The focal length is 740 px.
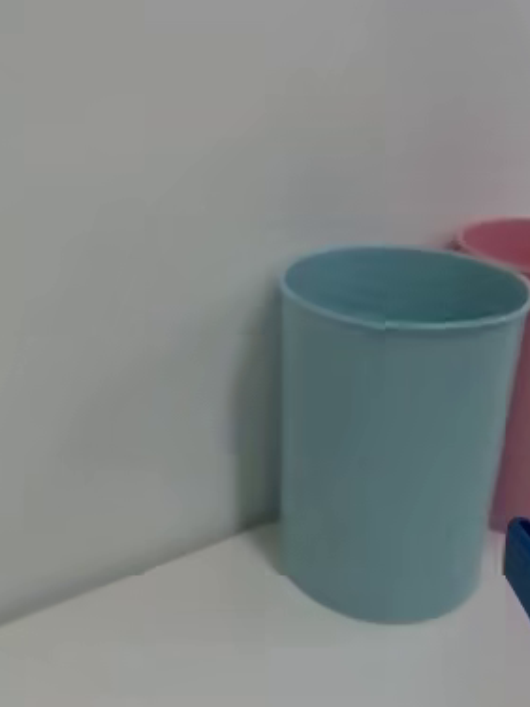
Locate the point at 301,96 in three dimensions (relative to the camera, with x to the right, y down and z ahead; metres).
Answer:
(0.025, -0.178, 0.509)

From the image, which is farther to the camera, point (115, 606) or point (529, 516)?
point (529, 516)

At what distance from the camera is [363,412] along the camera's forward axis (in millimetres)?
450

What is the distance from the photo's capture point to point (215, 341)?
1.759 ft

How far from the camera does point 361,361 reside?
17.16 inches

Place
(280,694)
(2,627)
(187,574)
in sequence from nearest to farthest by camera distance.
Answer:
(280,694) < (2,627) < (187,574)

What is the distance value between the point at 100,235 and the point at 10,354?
9.4cm

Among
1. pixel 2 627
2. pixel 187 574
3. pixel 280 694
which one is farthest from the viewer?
pixel 187 574

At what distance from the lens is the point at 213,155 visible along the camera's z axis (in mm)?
488

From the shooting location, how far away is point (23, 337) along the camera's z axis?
460 millimetres

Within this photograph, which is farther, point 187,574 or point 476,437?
point 187,574

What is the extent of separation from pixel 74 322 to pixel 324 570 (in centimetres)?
24.0

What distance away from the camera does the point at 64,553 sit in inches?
20.82

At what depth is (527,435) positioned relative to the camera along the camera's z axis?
563 mm

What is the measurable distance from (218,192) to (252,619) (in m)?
0.295

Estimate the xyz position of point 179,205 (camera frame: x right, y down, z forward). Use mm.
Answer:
(-57, -98, 487)

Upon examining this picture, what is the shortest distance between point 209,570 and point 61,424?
165 mm

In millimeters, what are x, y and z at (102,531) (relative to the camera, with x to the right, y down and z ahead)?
(-119, 130, 539)

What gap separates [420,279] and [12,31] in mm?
330

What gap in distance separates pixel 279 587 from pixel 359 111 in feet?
1.156

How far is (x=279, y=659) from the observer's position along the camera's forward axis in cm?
48.3

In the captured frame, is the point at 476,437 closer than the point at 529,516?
Yes

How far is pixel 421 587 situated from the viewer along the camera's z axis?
503 millimetres
